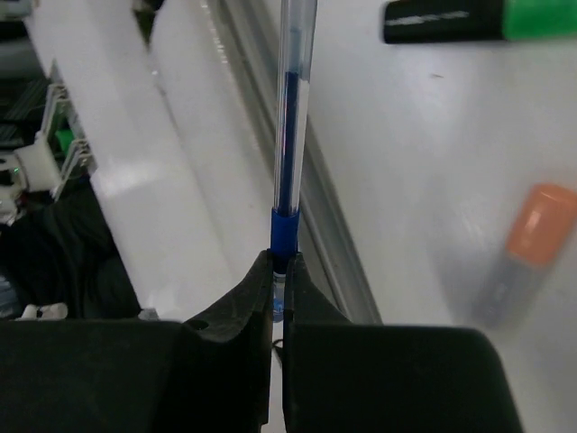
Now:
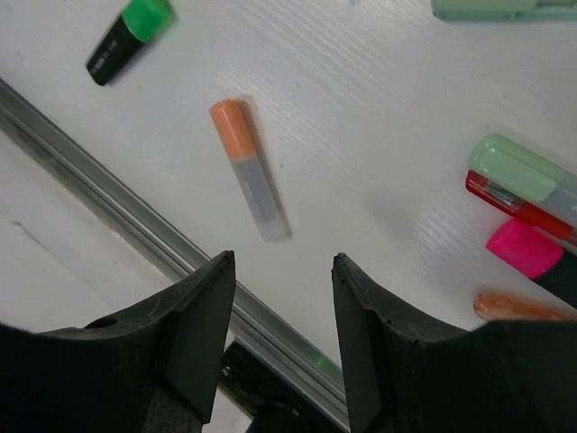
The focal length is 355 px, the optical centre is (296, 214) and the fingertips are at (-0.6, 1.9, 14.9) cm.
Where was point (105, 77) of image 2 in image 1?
[396, 37]
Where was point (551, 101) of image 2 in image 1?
out of view
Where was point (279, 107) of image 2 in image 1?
out of view
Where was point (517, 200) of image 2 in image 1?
out of view
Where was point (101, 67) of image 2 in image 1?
[407, 25]
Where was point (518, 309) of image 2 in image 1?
out of view
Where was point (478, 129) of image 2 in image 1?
out of view
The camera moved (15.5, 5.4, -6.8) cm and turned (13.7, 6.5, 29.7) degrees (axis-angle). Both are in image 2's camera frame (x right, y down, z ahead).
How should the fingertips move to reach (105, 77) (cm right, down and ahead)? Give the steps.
In image 1: (396, 37)
Lens distortion: small
Corrected for the turn = (396, 37) rotated by (-13.7, -6.5, -29.7) degrees = (279, 118)
Shift in x = 279 - 105 = 174 px
Pixels from centre = 279 - 296 = -17 px
Depth = (focal length × move right - pixels from centre × move ahead) / shift = (355 × 15.5 - (-17) × (-6.8)) / 174 = (5502.5 - 115.6) / 174 = 5386.9 / 174 = 31.0 cm
Right of the camera ≈ -17.0 cm
Down from the camera ≈ -12.1 cm
Offset = (right, down, depth) - fingertips = (-17.0, -12.1, 31.0) - (-0.6, 1.9, 14.9) = (-16.4, -14.0, 16.1) cm
If I closed now, would that point be between the fingertips? no
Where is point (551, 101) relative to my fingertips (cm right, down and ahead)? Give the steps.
In image 1: out of view, so can't triangulate
Depth by eye ≈ 18.7 cm
Right of the camera ≈ 13.6 cm
Down from the camera ≈ -6.0 cm
Offset = (right, down, depth) - fingertips = (13.6, -6.0, 18.7) - (-0.6, 1.9, 14.9) = (14.2, -7.9, 3.8) cm
If I closed now, would that point be between the fingertips? no
